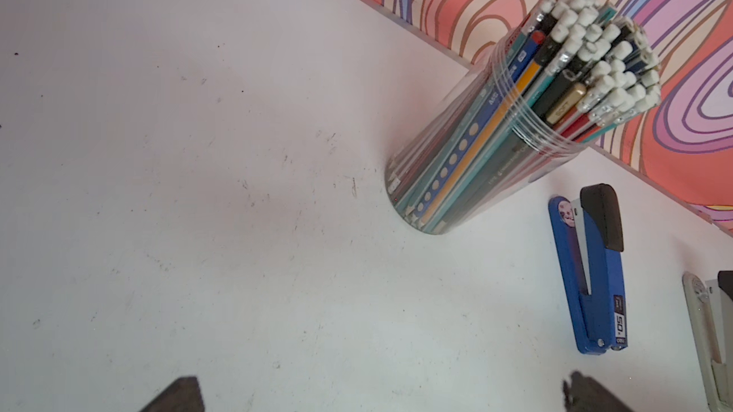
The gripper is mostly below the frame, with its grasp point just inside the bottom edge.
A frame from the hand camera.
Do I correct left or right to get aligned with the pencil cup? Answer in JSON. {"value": "right"}
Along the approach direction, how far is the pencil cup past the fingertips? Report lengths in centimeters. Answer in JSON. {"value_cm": 16.1}
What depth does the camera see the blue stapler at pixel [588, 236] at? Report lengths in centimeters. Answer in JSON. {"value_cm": 37.2}
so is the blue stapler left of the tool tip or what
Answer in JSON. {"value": false}
